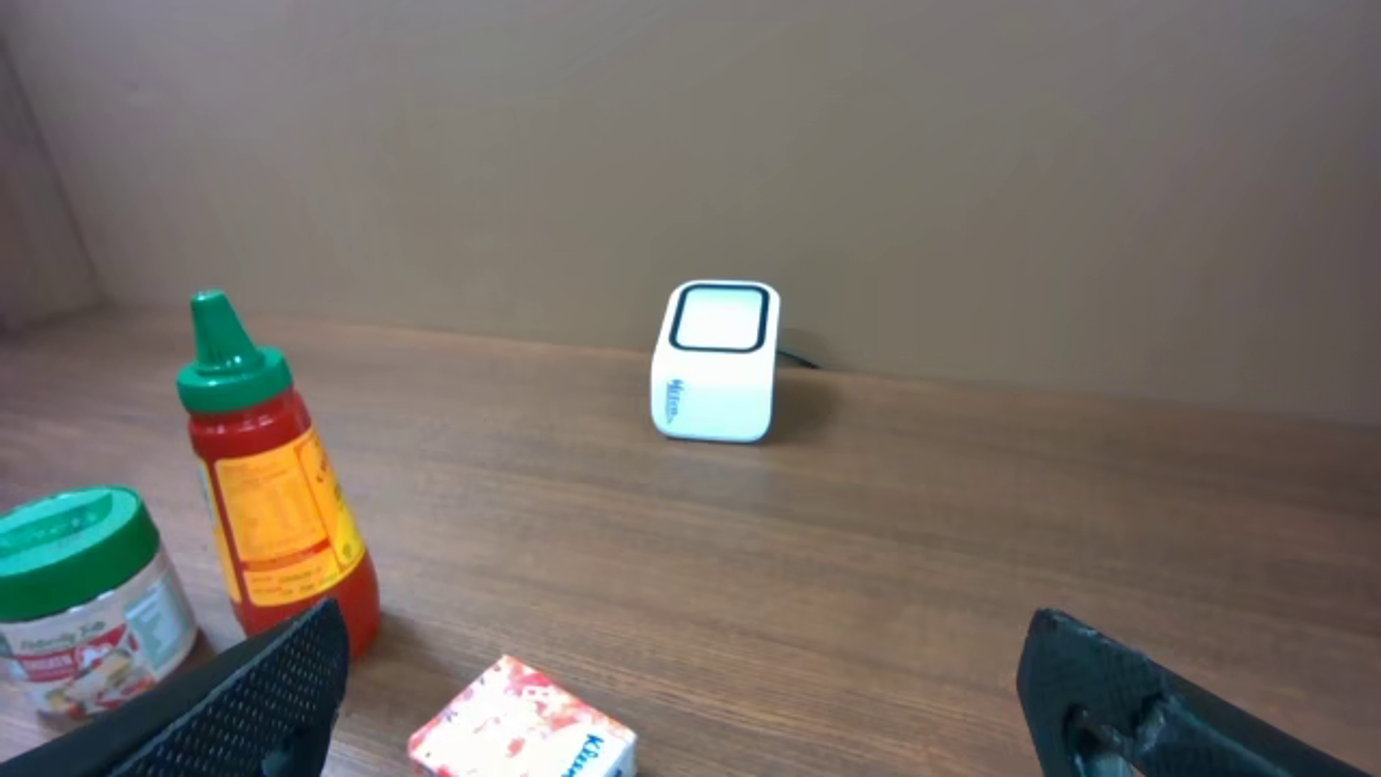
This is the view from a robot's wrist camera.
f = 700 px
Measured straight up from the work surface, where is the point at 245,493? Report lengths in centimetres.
10.4 cm

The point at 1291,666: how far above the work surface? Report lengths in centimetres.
0.0 cm

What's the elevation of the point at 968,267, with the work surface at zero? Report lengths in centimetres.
10.3 cm

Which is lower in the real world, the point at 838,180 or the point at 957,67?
The point at 838,180

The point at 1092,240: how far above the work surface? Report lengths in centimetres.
13.0 cm

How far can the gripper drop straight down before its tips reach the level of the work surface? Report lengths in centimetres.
19.1 cm

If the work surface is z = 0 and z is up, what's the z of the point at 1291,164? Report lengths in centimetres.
18.7 cm

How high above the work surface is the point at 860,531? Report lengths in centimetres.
0.0 cm

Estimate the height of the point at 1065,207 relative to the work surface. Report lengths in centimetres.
15.3 cm

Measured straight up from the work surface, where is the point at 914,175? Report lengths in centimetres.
17.4 cm

